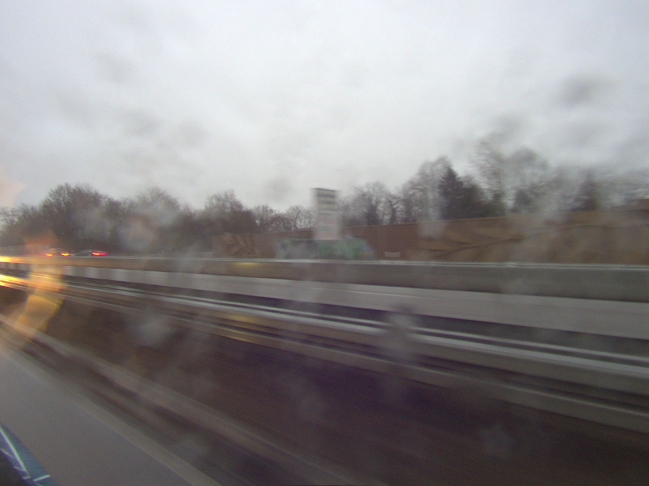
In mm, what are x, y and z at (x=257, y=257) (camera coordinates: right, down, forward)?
(-7263, 1540, 44258)

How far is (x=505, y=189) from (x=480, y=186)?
3.63 meters

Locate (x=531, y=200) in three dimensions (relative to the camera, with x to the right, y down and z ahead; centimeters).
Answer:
(2707, -537, 5240)

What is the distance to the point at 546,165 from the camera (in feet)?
191

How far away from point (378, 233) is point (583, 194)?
84.1 feet

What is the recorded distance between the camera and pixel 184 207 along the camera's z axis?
7800 centimetres

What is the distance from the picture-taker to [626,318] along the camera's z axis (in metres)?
2.30

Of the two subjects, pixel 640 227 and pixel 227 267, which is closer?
pixel 640 227

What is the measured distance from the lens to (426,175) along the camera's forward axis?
2687 inches

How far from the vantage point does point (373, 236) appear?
109 feet

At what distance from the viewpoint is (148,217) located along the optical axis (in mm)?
74242

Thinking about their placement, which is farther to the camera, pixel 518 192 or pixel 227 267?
pixel 518 192

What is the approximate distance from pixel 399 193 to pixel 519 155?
1892 centimetres

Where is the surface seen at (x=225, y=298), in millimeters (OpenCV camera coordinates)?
(-2570, 1412, 10548)

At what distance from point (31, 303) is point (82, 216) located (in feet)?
255

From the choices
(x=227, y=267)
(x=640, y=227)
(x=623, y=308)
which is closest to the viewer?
(x=623, y=308)

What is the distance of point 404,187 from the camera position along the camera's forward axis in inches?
1953

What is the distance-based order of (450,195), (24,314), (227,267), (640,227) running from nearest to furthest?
1. (24,314)
2. (640,227)
3. (227,267)
4. (450,195)

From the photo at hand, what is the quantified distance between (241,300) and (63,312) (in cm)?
385

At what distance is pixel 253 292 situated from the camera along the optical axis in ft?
38.1

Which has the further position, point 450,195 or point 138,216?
point 138,216

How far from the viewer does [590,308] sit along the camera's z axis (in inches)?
91.8

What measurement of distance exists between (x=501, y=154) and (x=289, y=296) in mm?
54263
